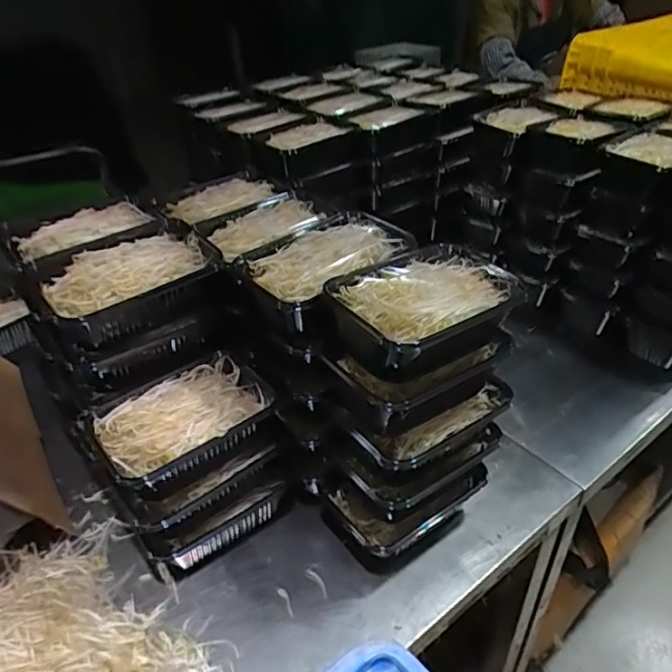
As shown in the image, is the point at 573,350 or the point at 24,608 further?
the point at 573,350

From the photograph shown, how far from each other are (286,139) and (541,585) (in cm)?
86.2

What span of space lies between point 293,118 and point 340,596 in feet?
2.942

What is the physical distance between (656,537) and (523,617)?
923mm

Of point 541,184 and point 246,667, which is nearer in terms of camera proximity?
point 246,667

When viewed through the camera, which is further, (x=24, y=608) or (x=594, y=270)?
(x=594, y=270)

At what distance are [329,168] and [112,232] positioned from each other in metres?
0.500

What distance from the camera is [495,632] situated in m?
1.067

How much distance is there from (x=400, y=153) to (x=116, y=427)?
81.1 cm

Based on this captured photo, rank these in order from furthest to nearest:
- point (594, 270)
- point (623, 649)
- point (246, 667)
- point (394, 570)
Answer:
1. point (623, 649)
2. point (594, 270)
3. point (394, 570)
4. point (246, 667)

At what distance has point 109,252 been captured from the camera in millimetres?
595

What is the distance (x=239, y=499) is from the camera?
0.651m

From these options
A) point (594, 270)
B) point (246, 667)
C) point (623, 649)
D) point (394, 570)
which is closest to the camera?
point (246, 667)

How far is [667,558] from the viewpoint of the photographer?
1552mm

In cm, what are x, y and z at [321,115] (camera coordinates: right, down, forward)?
(-2.8, -44.2, 112.4)

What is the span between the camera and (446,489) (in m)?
0.651

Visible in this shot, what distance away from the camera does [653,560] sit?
1544 mm

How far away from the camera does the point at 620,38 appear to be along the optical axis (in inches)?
49.67

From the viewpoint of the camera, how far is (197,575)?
64.0cm

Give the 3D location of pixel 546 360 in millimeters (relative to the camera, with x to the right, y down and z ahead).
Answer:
(364, 42, 970)

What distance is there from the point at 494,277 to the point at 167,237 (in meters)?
0.363

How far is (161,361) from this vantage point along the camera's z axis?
25.68 inches

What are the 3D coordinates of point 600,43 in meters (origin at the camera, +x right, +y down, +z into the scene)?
(0.583, -0.645, 1.233)
